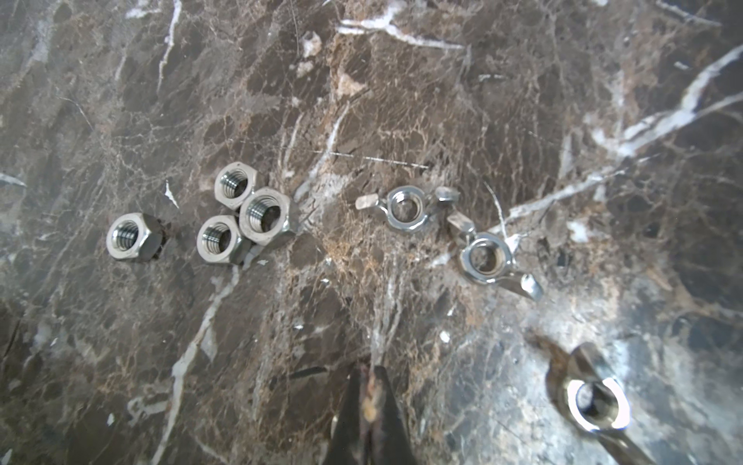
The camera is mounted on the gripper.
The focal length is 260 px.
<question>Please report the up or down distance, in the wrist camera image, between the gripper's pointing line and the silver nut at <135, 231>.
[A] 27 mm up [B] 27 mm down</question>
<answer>[A] 27 mm up</answer>
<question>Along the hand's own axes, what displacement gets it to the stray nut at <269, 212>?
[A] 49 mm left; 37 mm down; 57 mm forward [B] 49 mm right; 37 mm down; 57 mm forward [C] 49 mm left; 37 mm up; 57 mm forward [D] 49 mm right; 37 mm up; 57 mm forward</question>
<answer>[C] 49 mm left; 37 mm up; 57 mm forward</answer>
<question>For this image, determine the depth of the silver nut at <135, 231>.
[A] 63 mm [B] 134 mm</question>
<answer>[B] 134 mm</answer>
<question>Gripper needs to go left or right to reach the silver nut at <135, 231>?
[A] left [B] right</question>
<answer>[A] left</answer>
